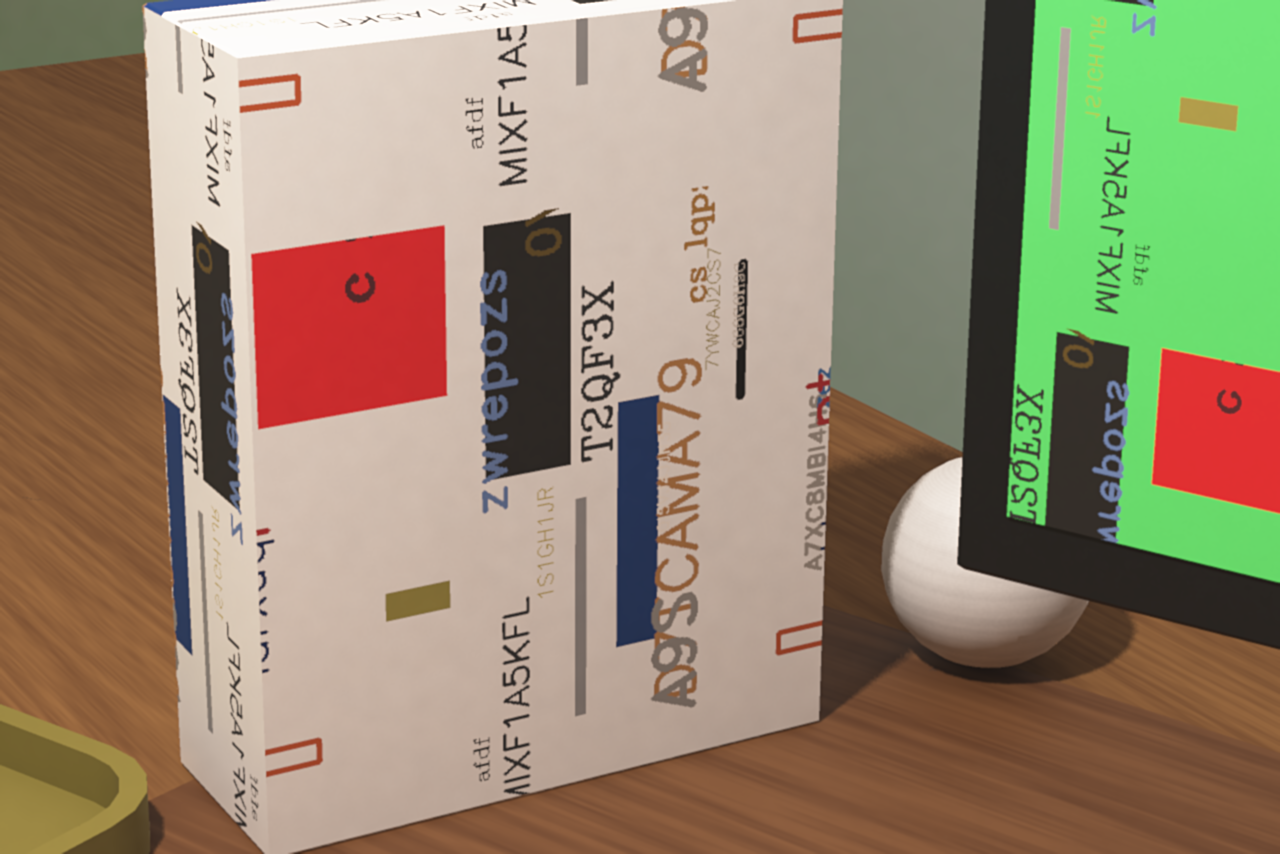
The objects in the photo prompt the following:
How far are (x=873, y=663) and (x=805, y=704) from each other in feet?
0.144

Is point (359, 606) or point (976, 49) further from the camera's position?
point (976, 49)

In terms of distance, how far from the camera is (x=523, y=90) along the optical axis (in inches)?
25.92

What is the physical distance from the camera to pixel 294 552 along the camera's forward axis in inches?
26.23

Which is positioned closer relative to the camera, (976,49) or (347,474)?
(347,474)

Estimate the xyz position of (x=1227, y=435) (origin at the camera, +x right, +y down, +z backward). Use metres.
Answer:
(0.091, 0.001, -0.459)

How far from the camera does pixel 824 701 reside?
0.771m

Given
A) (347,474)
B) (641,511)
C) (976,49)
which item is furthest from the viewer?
(976,49)

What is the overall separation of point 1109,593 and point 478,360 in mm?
229

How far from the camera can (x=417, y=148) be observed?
2.132 feet

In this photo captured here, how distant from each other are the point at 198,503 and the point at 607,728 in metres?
0.116

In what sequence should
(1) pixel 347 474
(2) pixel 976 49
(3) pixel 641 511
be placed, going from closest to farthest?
(1) pixel 347 474
(3) pixel 641 511
(2) pixel 976 49

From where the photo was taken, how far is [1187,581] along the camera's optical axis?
0.471 metres

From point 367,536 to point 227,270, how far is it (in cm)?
7.1

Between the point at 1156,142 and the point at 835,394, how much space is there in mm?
543

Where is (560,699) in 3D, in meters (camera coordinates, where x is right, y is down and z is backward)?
(-0.019, 0.066, -0.716)

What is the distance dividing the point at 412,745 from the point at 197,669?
0.186 ft

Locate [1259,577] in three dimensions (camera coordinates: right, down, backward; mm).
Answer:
(97, 24, -463)

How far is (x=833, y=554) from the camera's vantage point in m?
0.864

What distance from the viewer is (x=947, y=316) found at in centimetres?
133.0

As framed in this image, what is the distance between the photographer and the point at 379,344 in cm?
66.0

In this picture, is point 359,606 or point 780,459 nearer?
point 359,606

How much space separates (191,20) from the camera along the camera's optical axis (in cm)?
65.1
